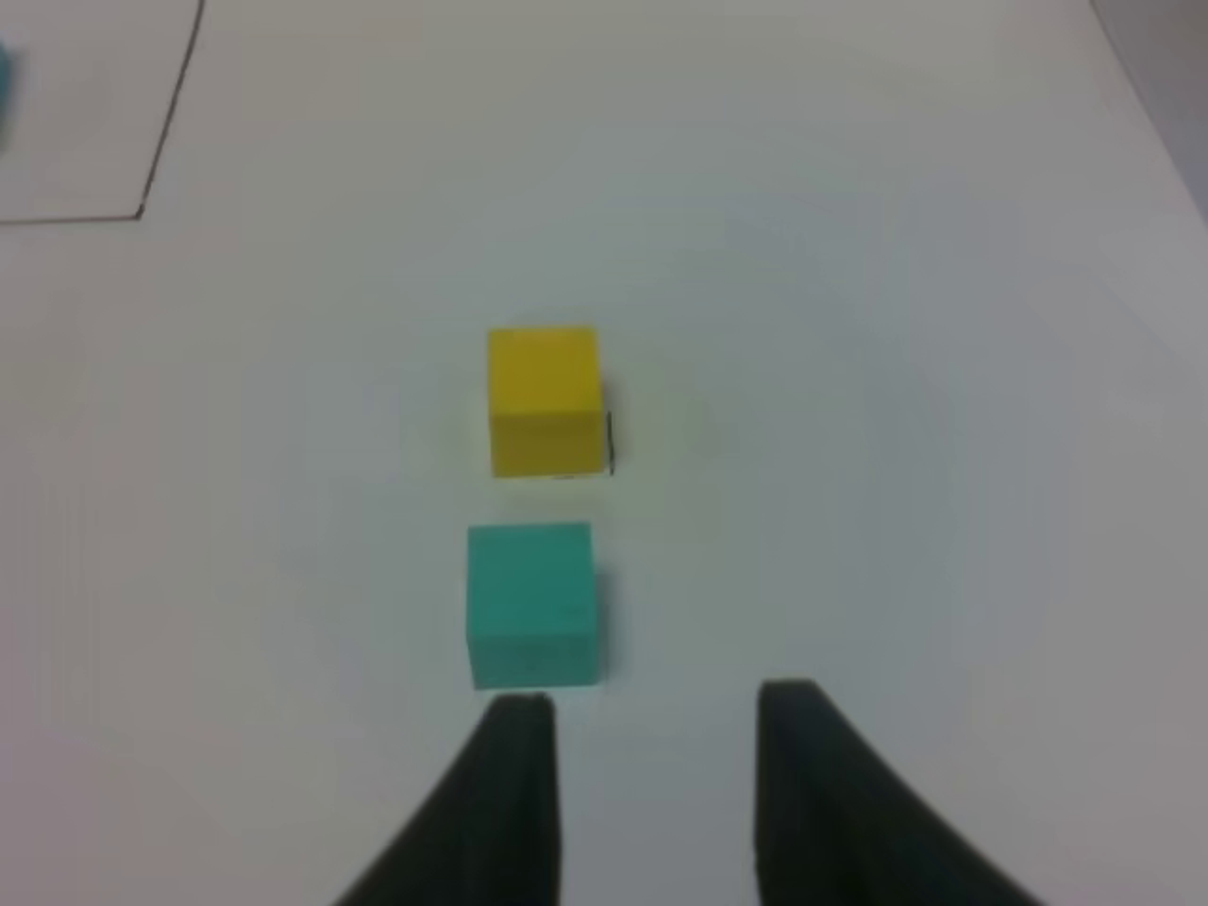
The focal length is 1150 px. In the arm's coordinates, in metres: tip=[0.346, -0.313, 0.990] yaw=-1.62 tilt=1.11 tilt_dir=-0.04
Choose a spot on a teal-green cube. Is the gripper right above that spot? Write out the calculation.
Teal-green cube: at (535, 604)
Going straight down, the gripper lands: below the image
Gap right in the image ≈ -0.019 m
Gap up in the image ≈ 0.142 m
Image right, in the arm's axes = (cos(yaw), sin(yaw)) = (cos(-1.62), sin(-1.62)) = (-0.049, -0.999)
Image up, in the arm's axes = (-sin(yaw), cos(yaw)) = (0.999, -0.049)
Move = gap right × image right + gap up × image up = -0.019 × (-0.049, -0.999) + 0.142 × (0.999, -0.049) = (0.143, 0.012) m
Goal = tip + move = (0.346, -0.313) + (0.143, 0.012) = (0.489, -0.301) m
Distance to move = √(0.143² + 0.012²) = 0.144 m
Lined up (within 0.02 m)? 0.144 ≥ 0.02, so no
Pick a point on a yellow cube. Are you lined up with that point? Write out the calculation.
Yellow cube: at (546, 401)
Going straight down, the gripper lands: below the image
Gap right in the image ≈ -0.017 m
Gap up in the image ≈ 0.222 m
Image right, in the arm's axes = (cos(yaw), sin(yaw)) = (cos(-1.62), sin(-1.62)) = (-0.049, -0.999)
Image up, in the arm's axes = (-sin(yaw), cos(yaw)) = (0.999, -0.049)
Move = gap right × image right + gap up × image up = -0.017 × (-0.049, -0.999) + 0.222 × (0.999, -0.049) = (0.223, 0.006) m
Goal = tip + move = (0.346, -0.313) + (0.223, 0.006) = (0.569, -0.307) m
Distance to move = √(0.223² + 0.006²) = 0.223 m
Lined up (within 0.02 m)? 0.223 ≥ 0.02, so no
